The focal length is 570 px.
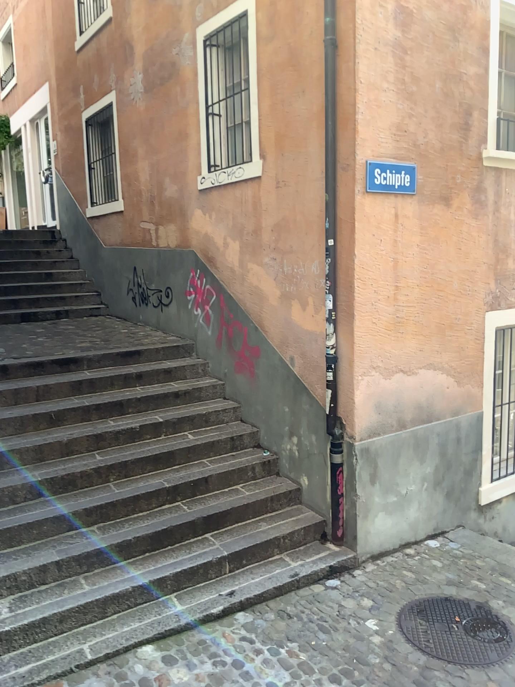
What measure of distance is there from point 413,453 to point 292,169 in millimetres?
2475

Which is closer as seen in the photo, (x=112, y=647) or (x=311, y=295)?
(x=112, y=647)

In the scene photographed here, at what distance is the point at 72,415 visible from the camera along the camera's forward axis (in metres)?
4.86

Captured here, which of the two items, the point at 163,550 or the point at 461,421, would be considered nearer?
the point at 163,550

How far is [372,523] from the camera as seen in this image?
446cm

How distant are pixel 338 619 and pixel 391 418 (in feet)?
4.99

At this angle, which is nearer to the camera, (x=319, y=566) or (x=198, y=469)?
(x=319, y=566)

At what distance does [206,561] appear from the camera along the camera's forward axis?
157 inches

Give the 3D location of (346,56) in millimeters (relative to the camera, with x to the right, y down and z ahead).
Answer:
(587, -1911, 3824)

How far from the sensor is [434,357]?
465cm

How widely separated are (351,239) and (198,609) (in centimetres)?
269

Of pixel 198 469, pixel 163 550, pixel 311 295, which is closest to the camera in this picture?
pixel 163 550

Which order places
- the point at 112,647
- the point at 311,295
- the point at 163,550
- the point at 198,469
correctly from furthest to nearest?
the point at 198,469
the point at 311,295
the point at 163,550
the point at 112,647

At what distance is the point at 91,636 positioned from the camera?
11.1 feet

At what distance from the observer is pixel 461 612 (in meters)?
3.73

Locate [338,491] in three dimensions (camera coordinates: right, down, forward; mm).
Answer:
(598, 1127, 4297)

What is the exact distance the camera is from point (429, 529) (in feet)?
15.9

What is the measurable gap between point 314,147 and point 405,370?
6.04ft

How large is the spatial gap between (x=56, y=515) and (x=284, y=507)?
68.9 inches

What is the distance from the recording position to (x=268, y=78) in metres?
4.66

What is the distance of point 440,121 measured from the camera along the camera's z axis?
173 inches

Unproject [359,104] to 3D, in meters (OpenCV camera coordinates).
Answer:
(0.70, -1.64, 3.95)

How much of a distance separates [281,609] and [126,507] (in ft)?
4.41
